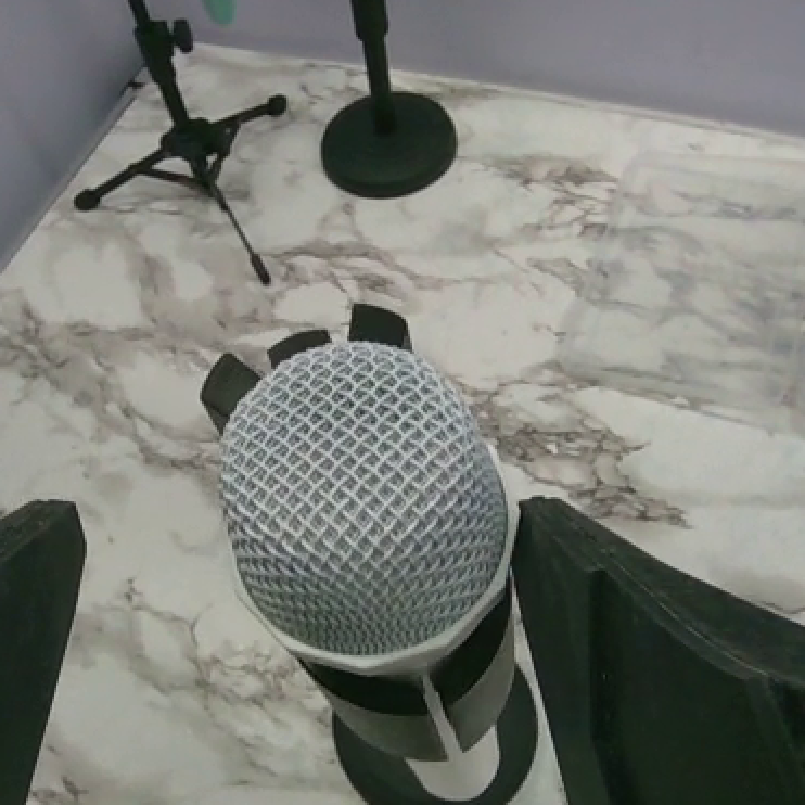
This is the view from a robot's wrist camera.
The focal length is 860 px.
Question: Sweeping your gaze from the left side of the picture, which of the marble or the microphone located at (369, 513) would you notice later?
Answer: the microphone

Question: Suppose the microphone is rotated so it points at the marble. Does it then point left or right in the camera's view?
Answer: left

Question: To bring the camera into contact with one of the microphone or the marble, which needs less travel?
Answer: the microphone

